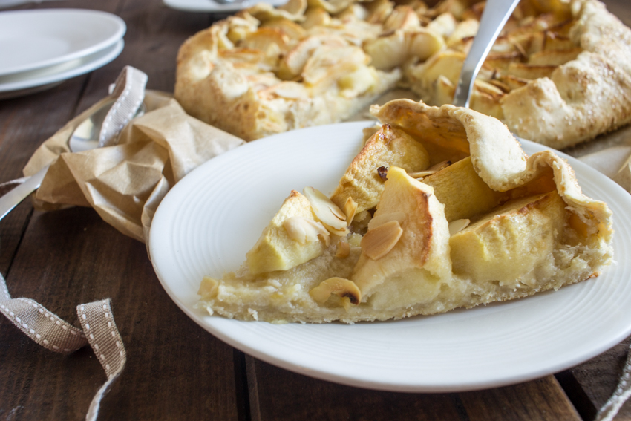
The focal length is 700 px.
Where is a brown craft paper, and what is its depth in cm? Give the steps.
Position in the image: (128, 165)
Edges: (34, 199), (229, 134)
Span in pixels = sqrt((229 - 34)^2 + (199 - 134)^2) = 206 px
Physical span ≈ 8.7 cm
Depth = focal length * physical span / span in pixels = 700 * 8.7 / 206 = 29.6 cm
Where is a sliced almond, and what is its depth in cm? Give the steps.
Position in the image: (336, 289)
Edges: (309, 291), (360, 291)
Span in pixels = 360 - 309 = 51 px
Physical span ≈ 1.6 cm
Depth = focal length * physical span / span in pixels = 700 * 1.6 / 51 = 22.0 cm
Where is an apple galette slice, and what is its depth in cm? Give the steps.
Position in the image: (422, 228)
Edges: (202, 281), (603, 204)
Span in pixels = sqrt((603 - 202)^2 + (281 - 204)^2) = 408 px
Physical span ≈ 12.8 cm
Depth = focal length * physical span / span in pixels = 700 * 12.8 / 408 = 22.0 cm
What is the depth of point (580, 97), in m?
0.331
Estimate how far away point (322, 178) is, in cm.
28.0
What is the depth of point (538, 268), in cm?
21.9
